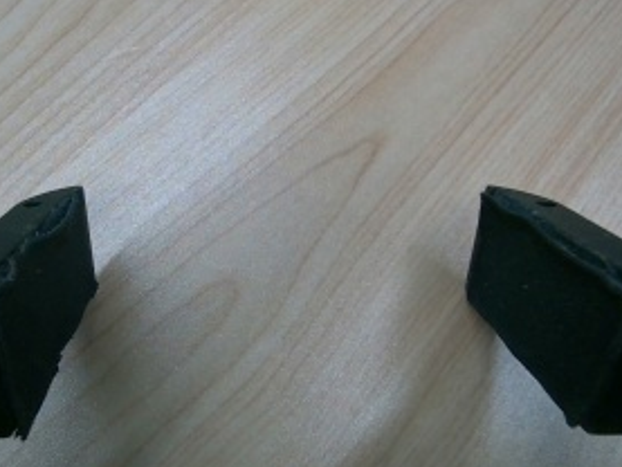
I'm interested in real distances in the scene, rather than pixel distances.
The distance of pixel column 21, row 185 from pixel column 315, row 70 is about 7.8 centimeters.
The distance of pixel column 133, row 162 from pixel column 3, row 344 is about 6.1 centimeters.
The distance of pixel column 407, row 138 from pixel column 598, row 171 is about 4.6 centimeters.
